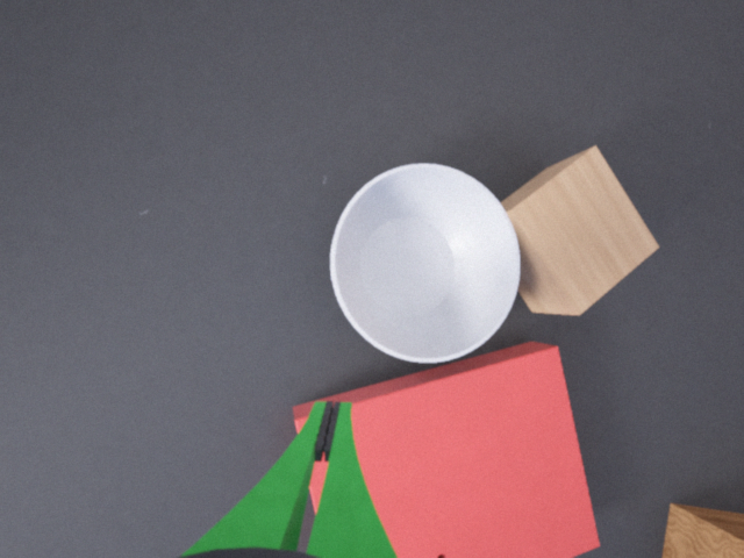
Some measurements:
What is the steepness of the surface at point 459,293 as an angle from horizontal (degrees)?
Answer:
47 degrees.
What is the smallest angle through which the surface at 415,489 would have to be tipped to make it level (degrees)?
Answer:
0 degrees.
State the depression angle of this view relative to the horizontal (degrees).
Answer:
77 degrees.
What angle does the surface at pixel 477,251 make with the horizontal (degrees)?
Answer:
53 degrees.
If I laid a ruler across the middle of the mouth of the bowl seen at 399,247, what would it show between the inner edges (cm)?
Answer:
7.9 cm.
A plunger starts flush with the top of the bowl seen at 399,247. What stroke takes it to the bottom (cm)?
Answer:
3.0 cm.
